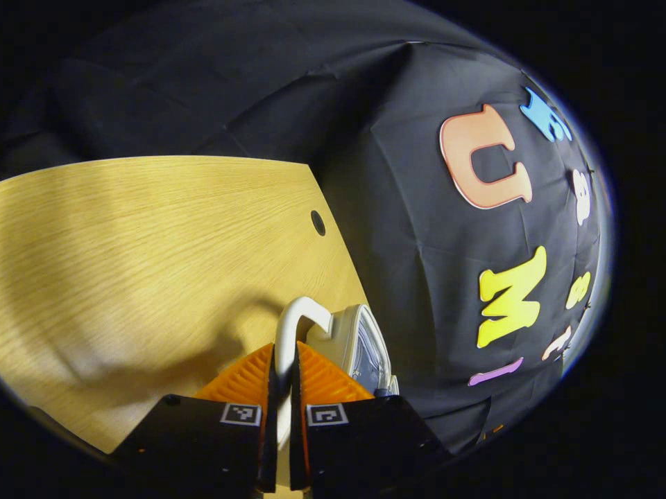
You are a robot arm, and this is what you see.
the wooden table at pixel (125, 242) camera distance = 7.2 centimetres
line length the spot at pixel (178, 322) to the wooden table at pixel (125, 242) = 5.7 centimetres
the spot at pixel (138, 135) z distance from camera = 25.6 centimetres
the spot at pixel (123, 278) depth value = 6.7 centimetres
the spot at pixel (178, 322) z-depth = 9.1 centimetres
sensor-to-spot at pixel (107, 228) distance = 6.3 centimetres
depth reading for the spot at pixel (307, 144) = 44.0 centimetres
